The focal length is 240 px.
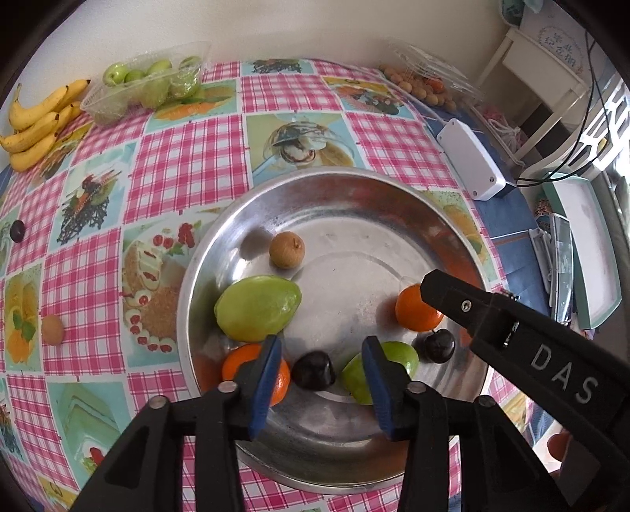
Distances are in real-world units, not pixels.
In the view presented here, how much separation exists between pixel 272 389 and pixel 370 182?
164mm

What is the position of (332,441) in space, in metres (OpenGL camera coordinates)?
(0.010, -0.115, -0.142)

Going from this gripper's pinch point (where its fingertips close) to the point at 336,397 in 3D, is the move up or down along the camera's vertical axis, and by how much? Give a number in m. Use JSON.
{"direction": "down", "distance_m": 0.049}

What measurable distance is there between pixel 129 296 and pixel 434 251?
258 mm

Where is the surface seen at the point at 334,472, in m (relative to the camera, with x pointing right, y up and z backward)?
(0.010, -0.125, -0.118)

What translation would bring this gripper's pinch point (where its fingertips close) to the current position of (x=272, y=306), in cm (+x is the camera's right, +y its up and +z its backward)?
(-2.7, 1.8, -0.6)

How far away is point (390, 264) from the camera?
0.641 feet

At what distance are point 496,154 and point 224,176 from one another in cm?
46.7

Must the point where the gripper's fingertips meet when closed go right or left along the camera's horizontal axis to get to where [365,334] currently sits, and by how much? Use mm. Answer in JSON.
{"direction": "right", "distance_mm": 34}

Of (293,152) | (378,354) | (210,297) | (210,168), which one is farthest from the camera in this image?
(293,152)

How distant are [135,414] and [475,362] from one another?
27.1 centimetres

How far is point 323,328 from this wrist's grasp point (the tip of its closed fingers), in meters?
0.038

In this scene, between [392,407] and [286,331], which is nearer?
[392,407]

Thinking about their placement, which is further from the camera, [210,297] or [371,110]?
[371,110]

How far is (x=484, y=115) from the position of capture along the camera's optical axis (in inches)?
14.50

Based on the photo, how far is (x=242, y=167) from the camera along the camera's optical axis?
0.199 metres

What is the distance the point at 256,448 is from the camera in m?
0.113

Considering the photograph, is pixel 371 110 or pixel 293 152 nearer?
pixel 293 152

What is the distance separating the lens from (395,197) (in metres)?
0.188

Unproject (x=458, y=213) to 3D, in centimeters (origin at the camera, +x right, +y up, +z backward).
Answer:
(15.7, 7.2, -23.5)

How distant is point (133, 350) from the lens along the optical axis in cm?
13.4

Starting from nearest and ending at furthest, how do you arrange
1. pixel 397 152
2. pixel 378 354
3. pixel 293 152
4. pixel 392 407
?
pixel 392 407 < pixel 378 354 < pixel 293 152 < pixel 397 152

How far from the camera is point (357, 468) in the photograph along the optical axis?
0.403 feet

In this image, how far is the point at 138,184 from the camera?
0.173 metres

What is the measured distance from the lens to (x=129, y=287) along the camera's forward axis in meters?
0.147

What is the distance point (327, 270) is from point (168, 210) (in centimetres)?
14.4

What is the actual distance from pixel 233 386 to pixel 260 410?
0.012 metres
